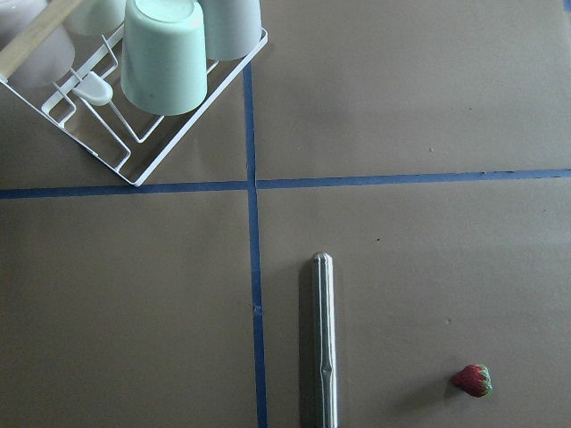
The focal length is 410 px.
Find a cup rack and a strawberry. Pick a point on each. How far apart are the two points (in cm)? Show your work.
Cup rack: pixel (70, 102), depth ≈ 43.3 cm
Strawberry: pixel (475, 381), depth ≈ 41.5 cm
Gap in the image plane ≈ 50.3 cm
Depth gap = 43.3 − 41.5 = 1.8 cm
Distance = √(gap in the image plane² + depth gap²) = √(50.3² + 1.8²) = 50.3 cm
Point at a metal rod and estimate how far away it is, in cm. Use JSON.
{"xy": [322, 274], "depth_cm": 43.0}
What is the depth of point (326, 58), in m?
0.480
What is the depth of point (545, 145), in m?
0.484
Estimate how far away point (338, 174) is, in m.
0.462
